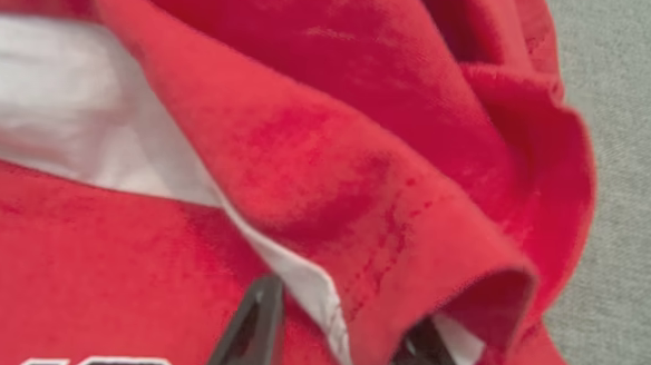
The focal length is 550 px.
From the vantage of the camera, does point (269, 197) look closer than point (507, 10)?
Yes

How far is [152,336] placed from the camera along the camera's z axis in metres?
0.10

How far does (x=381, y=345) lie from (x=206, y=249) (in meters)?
0.05

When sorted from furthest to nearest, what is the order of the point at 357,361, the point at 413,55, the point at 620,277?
the point at 620,277, the point at 413,55, the point at 357,361

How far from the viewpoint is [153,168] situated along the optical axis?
11.9 centimetres

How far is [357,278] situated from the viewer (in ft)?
0.29

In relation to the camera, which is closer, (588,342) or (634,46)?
(588,342)

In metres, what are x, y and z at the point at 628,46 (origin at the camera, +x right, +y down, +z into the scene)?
(0.102, -0.046, 0.192)

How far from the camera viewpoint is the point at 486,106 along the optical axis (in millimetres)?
110

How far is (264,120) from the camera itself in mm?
97

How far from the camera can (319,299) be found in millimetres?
92

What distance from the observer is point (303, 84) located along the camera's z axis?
107mm

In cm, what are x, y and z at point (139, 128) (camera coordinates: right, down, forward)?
(-3.9, -1.1, 11.6)

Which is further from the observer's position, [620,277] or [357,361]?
[620,277]

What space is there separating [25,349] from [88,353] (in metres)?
0.01

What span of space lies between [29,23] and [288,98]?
5.3 centimetres

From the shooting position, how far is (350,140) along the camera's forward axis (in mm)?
93

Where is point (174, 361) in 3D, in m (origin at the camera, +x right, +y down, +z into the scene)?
(-0.027, 0.032, 0.094)

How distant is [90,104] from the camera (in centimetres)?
11.1

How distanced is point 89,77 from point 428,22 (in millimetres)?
66

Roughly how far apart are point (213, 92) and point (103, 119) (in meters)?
0.03

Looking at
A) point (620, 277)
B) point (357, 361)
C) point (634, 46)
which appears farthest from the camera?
point (634, 46)

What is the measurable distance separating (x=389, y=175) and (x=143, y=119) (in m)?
0.06
